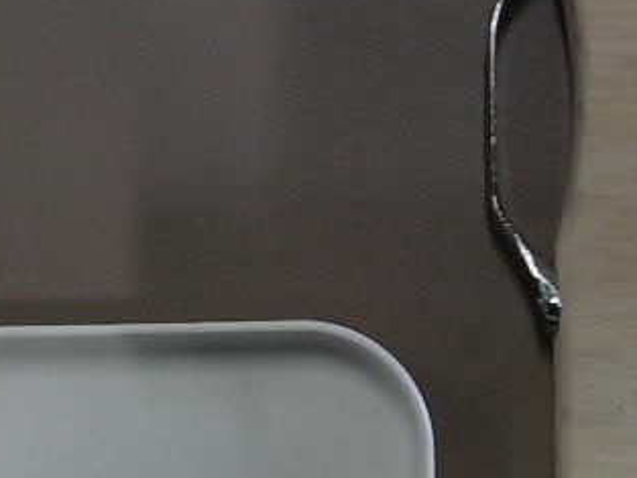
Tell me the distance from the viewpoint to the spot at pixel x=78, y=239. Measure in cm. Format: JSON
=> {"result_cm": 27.5}
Tell me the distance from the viewpoint to the spot at pixel x=283, y=3. Measure in cm. Format: JSON
=> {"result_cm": 27.1}
Tell me the distance from the viewpoint to the spot at pixel x=377, y=314. Measure in cm. Format: JSON
=> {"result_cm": 26.4}
Tell me the distance from the viewpoint to the spot at pixel x=587, y=255. Measure in cm. Format: JSON
=> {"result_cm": 24.3}
Tell me the distance from the viewpoint to the spot at pixel x=505, y=405. Measure in cm. Format: JSON
=> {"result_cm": 25.9}
